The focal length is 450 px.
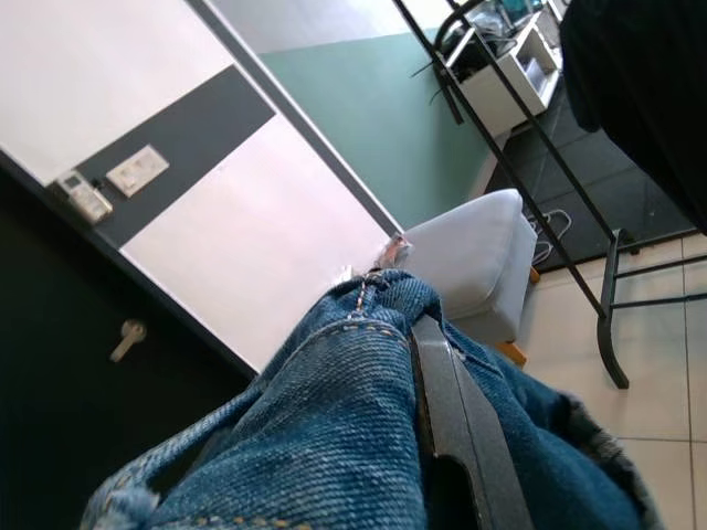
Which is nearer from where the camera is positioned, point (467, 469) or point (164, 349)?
point (467, 469)

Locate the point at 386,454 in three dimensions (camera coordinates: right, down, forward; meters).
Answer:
(0.005, 0.029, 0.065)

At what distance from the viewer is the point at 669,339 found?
1.025 m

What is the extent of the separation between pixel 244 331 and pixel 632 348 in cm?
98.7

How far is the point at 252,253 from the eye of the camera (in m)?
1.321

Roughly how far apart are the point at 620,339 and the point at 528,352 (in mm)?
239

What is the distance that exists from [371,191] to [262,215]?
475 millimetres

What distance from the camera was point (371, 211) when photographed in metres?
1.638

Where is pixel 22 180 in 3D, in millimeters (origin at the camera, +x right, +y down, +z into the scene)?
(-761, -175, 1035)

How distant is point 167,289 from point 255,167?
0.471m

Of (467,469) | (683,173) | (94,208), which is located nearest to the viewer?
(467,469)

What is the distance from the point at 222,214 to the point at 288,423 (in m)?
1.284

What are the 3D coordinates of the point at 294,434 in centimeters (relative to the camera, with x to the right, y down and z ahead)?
(-0.9, 2.8, 7.1)

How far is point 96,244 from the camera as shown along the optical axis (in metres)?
1.096

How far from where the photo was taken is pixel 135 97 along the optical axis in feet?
4.027

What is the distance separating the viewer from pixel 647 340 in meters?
1.056

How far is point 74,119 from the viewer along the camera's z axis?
3.687 ft

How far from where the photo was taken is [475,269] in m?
1.130

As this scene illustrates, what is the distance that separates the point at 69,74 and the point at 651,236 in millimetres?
1621

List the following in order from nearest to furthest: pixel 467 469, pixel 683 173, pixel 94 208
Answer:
pixel 467 469
pixel 683 173
pixel 94 208

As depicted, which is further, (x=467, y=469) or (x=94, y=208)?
(x=94, y=208)

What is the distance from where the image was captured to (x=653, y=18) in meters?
0.612
